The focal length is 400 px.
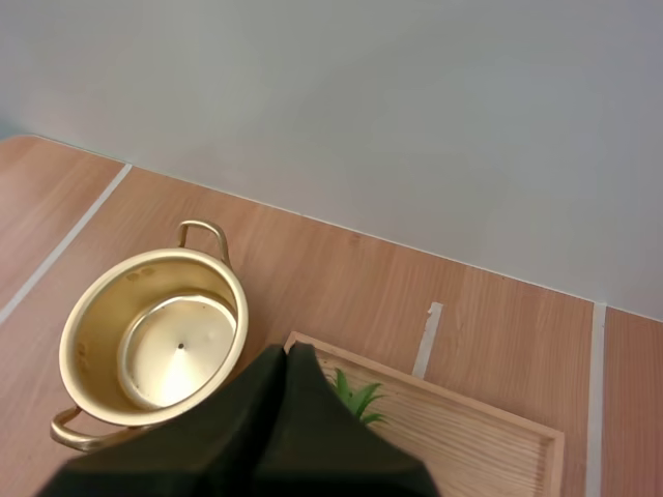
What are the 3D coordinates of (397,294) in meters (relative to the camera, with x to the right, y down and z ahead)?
(0.069, 0.046, 0.441)

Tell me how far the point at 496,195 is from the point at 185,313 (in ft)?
1.092

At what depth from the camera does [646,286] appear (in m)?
0.374

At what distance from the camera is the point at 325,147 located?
1.240 ft

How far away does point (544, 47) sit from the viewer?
230mm

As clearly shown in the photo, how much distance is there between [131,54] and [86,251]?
0.803ft

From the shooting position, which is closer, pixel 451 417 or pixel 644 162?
pixel 644 162

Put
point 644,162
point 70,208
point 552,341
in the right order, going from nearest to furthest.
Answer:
point 644,162
point 552,341
point 70,208

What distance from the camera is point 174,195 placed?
527mm

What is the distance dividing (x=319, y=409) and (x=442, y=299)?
1.242 feet

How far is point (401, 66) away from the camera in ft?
0.905

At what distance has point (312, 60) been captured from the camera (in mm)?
299

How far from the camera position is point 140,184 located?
53.8 cm

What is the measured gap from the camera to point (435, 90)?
282mm

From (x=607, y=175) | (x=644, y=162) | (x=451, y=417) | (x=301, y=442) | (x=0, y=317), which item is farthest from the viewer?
(x=0, y=317)

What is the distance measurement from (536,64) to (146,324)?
416 mm

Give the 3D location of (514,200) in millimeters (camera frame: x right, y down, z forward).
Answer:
(155, -45, 344)

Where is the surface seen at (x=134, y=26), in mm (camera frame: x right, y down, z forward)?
(-169, -192, 336)

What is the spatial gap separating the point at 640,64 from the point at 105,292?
44.5 cm

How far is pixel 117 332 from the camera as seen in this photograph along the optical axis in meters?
0.405

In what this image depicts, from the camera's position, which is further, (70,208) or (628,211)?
(70,208)

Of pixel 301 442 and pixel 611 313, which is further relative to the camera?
pixel 611 313

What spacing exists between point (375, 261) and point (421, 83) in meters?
0.224
